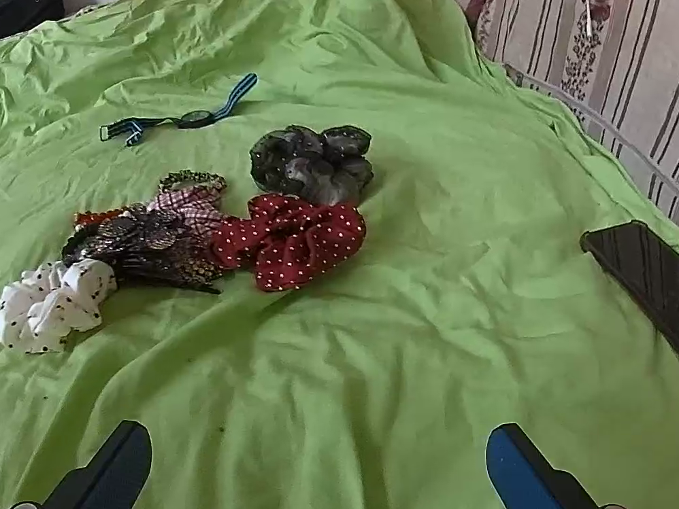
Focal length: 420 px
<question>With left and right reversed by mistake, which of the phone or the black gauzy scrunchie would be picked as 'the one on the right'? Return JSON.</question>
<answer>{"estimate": "the black gauzy scrunchie"}</answer>
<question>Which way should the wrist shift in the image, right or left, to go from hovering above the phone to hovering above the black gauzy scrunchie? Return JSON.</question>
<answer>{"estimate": "left"}</answer>
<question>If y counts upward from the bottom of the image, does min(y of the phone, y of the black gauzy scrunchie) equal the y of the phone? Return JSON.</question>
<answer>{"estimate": "yes"}</answer>
